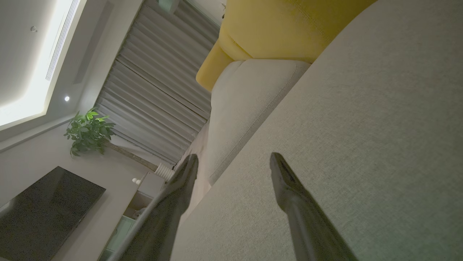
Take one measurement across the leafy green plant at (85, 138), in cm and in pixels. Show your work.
Real span ≈ 80.1 cm
Endpoints: (76, 156), (99, 114)
Span in pixels = √((99 − 76)² + (156 − 114)²) = 48 px
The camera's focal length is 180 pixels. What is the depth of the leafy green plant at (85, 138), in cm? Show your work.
Depth = focal length × real span / span in pixels = 180 × 80.1 / 48 = 300.4 cm
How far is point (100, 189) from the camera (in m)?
2.534
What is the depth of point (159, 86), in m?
3.468
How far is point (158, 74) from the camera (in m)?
3.384
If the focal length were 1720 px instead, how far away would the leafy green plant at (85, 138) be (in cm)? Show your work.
Depth = focal length × real span / span in pixels = 1720 × 80.1 / 48 = 2870.2 cm
